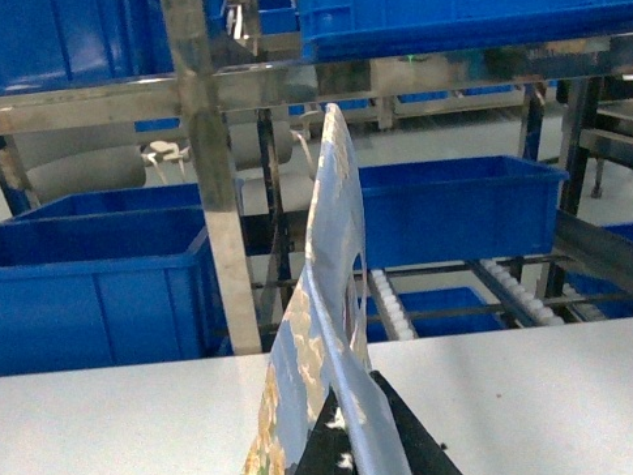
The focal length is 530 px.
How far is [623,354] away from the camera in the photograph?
2.039ft

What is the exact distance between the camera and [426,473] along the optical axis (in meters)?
0.069

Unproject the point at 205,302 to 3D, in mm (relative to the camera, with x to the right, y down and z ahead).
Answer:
(-151, 89, 717)

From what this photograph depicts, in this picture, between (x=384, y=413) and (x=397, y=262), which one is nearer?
(x=384, y=413)

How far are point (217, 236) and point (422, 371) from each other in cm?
28.8

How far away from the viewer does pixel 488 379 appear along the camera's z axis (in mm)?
600

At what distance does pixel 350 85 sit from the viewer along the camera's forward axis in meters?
0.531

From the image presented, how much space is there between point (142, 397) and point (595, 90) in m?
1.096

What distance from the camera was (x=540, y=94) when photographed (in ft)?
4.000

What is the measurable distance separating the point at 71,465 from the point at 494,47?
1.970ft

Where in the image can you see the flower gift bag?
[321,290]

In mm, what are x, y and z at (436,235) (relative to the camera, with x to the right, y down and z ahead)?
(240, -3, 1058)

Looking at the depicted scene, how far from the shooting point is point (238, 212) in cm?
59.0

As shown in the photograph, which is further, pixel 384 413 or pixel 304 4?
pixel 304 4

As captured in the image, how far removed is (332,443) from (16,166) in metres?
1.390

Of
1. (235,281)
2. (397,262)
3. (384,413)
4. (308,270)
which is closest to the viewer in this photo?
(384,413)

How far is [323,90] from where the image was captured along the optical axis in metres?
0.533

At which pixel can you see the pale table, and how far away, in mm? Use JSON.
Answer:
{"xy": [76, 458], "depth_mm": 541}

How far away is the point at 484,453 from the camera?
50.2 centimetres
